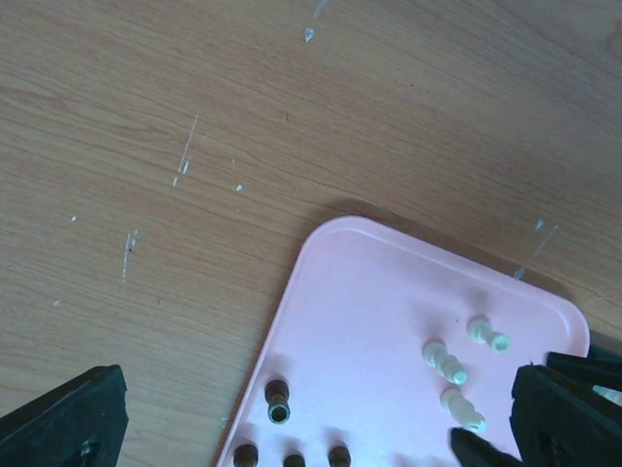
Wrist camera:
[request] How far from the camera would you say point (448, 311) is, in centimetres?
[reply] Relative to the camera, point (448, 311) sits at a depth of 29.1 centimetres.
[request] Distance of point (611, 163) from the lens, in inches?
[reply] Point (611, 163) has a depth from the camera of 11.8 inches.
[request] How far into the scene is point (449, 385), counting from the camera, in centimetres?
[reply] The camera is separated from point (449, 385) by 29.6 centimetres.
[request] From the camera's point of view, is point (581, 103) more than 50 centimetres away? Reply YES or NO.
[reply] NO.
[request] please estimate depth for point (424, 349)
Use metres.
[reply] The range from the camera to point (424, 349) is 0.291 metres.
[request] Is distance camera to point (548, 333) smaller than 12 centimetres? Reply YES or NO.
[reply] NO.
